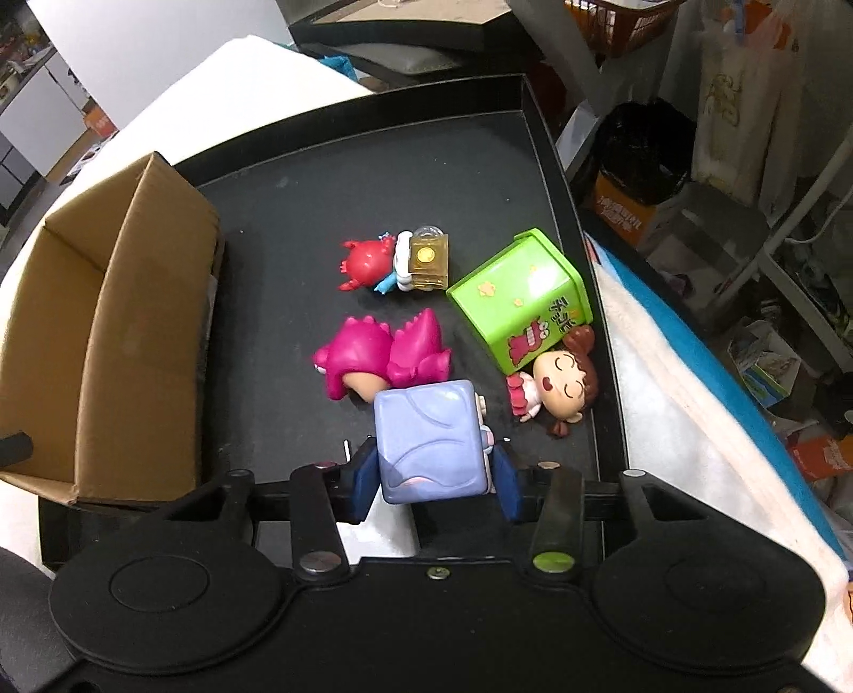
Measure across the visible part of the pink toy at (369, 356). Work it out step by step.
Actual size ≈ 6.2 cm
Edges: (319, 371), (440, 336)
Apparent size = √((440 − 319)² + (371 − 336)²) = 126 px
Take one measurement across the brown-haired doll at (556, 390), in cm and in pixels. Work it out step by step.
Actual size ≈ 4.3 cm
Edges: (519, 419), (592, 364)
Apparent size = √((592 − 519)² + (419 − 364)²) = 91 px
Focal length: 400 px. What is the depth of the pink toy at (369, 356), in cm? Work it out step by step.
Depth = focal length × actual size ÷ apparent size = 400 × 6.2 ÷ 126 = 19.7 cm
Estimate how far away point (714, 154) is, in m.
0.366
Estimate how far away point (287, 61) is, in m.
0.375
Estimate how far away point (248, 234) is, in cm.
26.3
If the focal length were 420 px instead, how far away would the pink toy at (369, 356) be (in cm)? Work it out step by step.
Depth = focal length × actual size ÷ apparent size = 420 × 6.2 ÷ 126 = 20.7 cm
